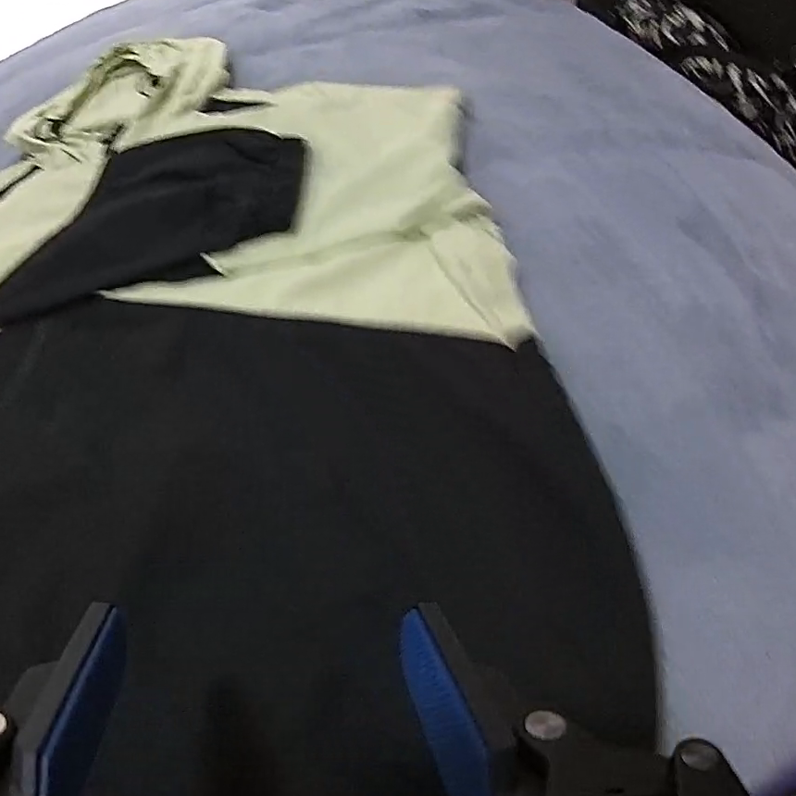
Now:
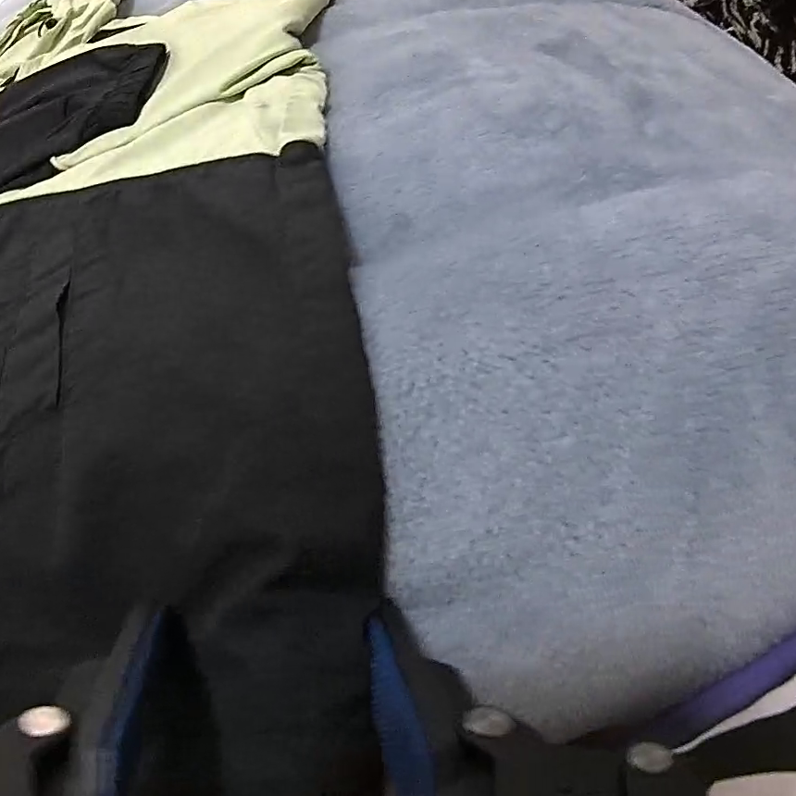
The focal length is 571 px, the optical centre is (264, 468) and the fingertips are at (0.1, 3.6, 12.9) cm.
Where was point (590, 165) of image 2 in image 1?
[738, 385]
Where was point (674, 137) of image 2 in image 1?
[788, 349]
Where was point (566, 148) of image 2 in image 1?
[720, 359]
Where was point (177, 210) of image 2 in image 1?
[413, 383]
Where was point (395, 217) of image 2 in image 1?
[611, 431]
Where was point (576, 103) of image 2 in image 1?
[719, 304]
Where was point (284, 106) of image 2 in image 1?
[485, 273]
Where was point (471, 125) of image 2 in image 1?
[645, 323]
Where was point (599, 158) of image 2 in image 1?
[744, 374]
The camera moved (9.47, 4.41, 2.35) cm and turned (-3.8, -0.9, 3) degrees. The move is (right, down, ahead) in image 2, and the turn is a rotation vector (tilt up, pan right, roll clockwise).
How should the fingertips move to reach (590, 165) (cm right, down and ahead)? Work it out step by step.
Same point in image 1: (738, 385)
Lens distortion: too large to triangulate
Depth ≈ 15.2 cm
Right of the camera ≈ 11.2 cm
Down from the camera ≈ -10.4 cm
From the fingertips = (right, down, depth) - fingertips = (11.2, -10.4, 15.2) - (0.1, 3.6, 12.9) = (11.1, -14.0, 2.3) cm
Is that point where the fingertips would close? no
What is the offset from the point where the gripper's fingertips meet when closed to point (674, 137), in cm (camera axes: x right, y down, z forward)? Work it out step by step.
Same point in image 1: (788, 349)
Lens distortion: too large to triangulate
Depth ≈ 15.1 cm
Right of the camera ≈ 16.0 cm
Down from the camera ≈ -12.9 cm
From the fingertips = (right, down, depth) - fingertips = (16.0, -12.9, 15.1) - (0.1, 3.6, 12.9) = (15.9, -16.5, 2.2) cm
Is that point where the fingertips would close? no
